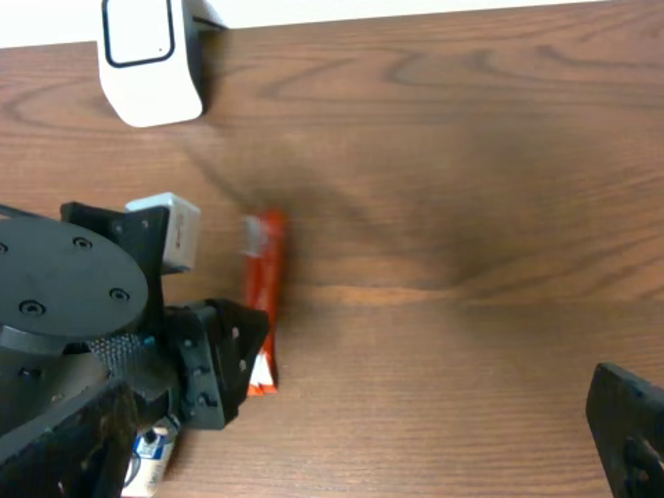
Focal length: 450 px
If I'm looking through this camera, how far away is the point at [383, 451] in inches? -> Depth: 13.2 in.
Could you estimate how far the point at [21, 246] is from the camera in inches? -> The camera is 6.1 in from the point at [21, 246].
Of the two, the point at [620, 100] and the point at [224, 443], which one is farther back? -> The point at [620, 100] is more distant.
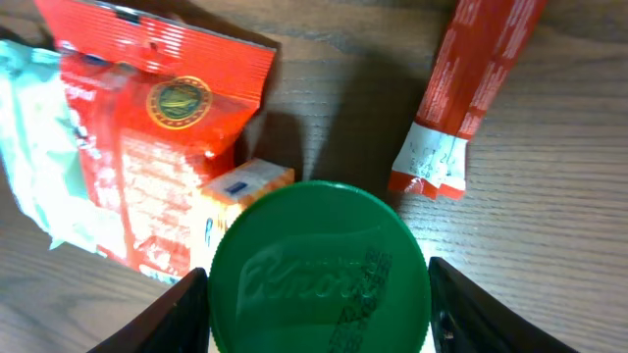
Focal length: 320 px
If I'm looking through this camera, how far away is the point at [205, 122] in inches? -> Depth: 5.7 in.
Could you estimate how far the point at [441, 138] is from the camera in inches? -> The camera is 5.1 in from the point at [441, 138].
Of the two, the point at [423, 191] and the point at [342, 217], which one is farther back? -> The point at [423, 191] is more distant.
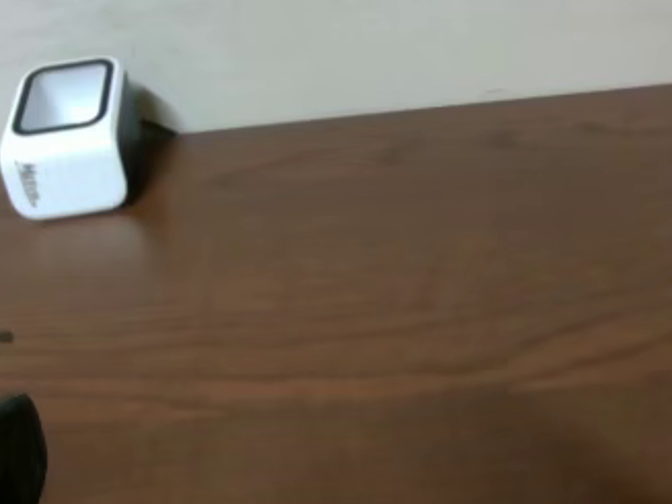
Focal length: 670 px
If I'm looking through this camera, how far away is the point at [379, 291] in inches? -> Depth: 15.5 in.
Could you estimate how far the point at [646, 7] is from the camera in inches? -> The camera is 20.8 in from the point at [646, 7].
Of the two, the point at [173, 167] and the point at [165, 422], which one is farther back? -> The point at [173, 167] is more distant.
